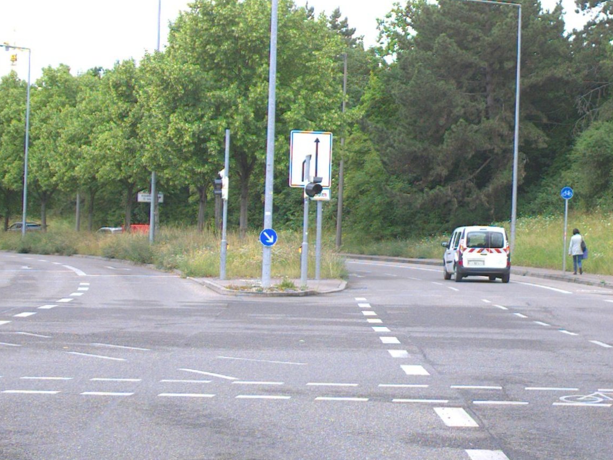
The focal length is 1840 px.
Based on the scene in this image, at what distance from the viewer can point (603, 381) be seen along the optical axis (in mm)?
18826

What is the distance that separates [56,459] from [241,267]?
40.7 metres

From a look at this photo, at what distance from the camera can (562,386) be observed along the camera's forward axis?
18176 millimetres

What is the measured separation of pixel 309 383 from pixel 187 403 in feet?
8.78

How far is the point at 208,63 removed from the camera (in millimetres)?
63007

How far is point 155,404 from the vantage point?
15.5 meters

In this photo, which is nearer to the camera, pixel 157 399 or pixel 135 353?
pixel 157 399

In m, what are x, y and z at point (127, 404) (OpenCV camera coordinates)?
(-1.51, 1.46, 15.48)

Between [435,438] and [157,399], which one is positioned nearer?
[435,438]

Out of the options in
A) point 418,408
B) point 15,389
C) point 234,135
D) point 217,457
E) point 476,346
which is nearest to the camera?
point 217,457

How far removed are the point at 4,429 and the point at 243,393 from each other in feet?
12.6

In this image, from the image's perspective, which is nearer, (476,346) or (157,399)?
(157,399)

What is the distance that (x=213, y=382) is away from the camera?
1803 centimetres

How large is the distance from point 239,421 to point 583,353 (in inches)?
415

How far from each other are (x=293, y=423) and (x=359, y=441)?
1334mm

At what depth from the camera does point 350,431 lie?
13550mm

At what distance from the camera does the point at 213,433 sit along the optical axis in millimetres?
13216

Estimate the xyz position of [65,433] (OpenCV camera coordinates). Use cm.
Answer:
(-172, 144, 1317)

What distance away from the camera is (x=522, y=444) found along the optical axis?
12916 mm

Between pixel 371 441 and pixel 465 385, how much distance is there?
17.3 ft

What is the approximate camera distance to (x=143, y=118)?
7725 centimetres

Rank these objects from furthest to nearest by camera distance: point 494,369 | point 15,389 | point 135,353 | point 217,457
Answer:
1. point 135,353
2. point 494,369
3. point 15,389
4. point 217,457

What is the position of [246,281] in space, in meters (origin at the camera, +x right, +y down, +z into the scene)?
(-1.51, 1.30, 46.33)
